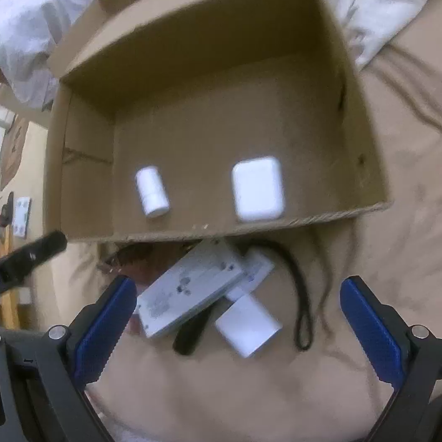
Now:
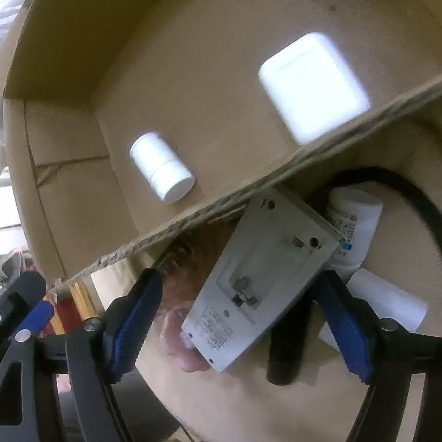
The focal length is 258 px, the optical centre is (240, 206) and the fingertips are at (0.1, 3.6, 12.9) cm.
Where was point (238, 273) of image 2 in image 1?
[185, 275]
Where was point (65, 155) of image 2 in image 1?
[85, 149]
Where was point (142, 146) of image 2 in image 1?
[146, 174]
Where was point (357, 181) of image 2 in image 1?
[264, 246]
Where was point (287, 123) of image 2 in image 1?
[236, 203]
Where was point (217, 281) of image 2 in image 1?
[170, 276]
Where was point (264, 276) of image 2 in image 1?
[198, 280]
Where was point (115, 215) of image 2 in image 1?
[103, 207]
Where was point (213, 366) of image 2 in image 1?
[146, 331]
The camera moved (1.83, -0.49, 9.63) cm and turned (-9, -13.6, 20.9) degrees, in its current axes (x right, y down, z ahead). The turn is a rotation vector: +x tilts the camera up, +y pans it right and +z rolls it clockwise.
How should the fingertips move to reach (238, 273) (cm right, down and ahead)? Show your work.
Match in image 1: (185, 275)
Lens distortion: too large to triangulate
Depth ≈ 12.4 cm
Right of the camera = (x - centre x) × depth / focal length = (238 - 240) × 12.4 / 258 = -0.1 cm
Down from the camera = (y - centre y) × depth / focal length = (273 - 206) × 12.4 / 258 = 3.2 cm
From the fingertips = (right, down, depth) - fingertips = (-0.1, 3.2, 12.4) - (0.1, 3.6, 12.9) = (-0.2, -0.4, -0.5) cm
If I closed now, would that point be between the fingertips? yes
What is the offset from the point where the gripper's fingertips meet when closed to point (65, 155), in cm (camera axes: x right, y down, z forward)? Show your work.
Match in image 1: (85, 149)
Lens distortion: large, but it has little effect on this depth
Without the rotation = (85, 149) rotated by (9, 13.6, -20.9) degrees = (139, 159)
Disparity in x = 139 - 65 = 74 px
Pixels from centre = 139 - 240 = -101 px
Depth = (focal length × move right - pixels from centre × move ahead) / disparity = (258 × 1.83 - (-101) × 9.63) / 74 = (472.14 - (-972.63)) / 74 = 1444.77 / 74 = 19.5 cm
Right of the camera ≈ -16.2 cm
Down from the camera ≈ -4.7 cm
From the fingertips = (right, down, depth) - fingertips = (-16.2, -4.7, 19.5) - (0.1, 3.6, 12.9) = (-16.3, -8.3, 6.6) cm
If I closed now, would that point be between the fingertips? no
